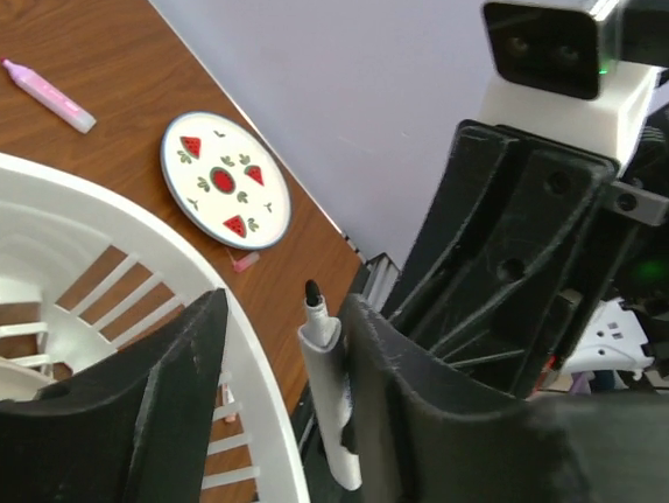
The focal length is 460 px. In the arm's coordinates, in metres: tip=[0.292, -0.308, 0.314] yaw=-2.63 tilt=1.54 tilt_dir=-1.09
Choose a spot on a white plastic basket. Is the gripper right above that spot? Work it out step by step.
White plastic basket: pixel (49, 223)
Where the gripper would land: (13, 459)
Gap right in the image ≈ -0.054 m, ignoring height (the point only appears right of the landing spot because of the viewpoint)
Gap up in the image ≈ 0.110 m
Image right, in the arm's axes = (cos(yaw), sin(yaw)) = (cos(-2.63), sin(-2.63)) = (-0.872, -0.490)
Image up, in the arm's axes = (-sin(yaw), cos(yaw)) = (0.490, -0.872)
Move = gap right * image right + gap up * image up = -0.054 * (-0.872, -0.490) + 0.110 * (0.490, -0.872) = (0.101, -0.069) m
Target = tip + move = (0.292, -0.308) + (0.101, -0.069) = (0.393, -0.377) m
Length of the move = sqrt(0.101^2 + (-0.069)^2) = 0.122 m
Lined up (within 0.02 m)? 0.122 >= 0.02, so no
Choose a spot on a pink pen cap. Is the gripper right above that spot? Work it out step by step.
Pink pen cap: pixel (23, 76)
Where the gripper would land: (13, 459)
Gap right in the image ≈ -0.121 m, ignoring height (the point only appears right of the landing spot because of the viewpoint)
Gap up in the image ≈ 0.330 m
Image right, in the arm's axes = (cos(yaw), sin(yaw)) = (cos(-2.63), sin(-2.63)) = (-0.872, -0.490)
Image up, in the arm's axes = (-sin(yaw), cos(yaw)) = (0.490, -0.872)
Move = gap right * image right + gap up * image up = -0.121 * (-0.872, -0.490) + 0.330 * (0.490, -0.872) = (0.267, -0.228) m
Target = tip + move = (0.292, -0.308) + (0.267, -0.228) = (0.559, -0.536) m
Length of the move = sqrt(0.267^2 + (-0.228)^2) = 0.351 m
Lined up (within 0.02 m)? 0.351 >= 0.02, so no
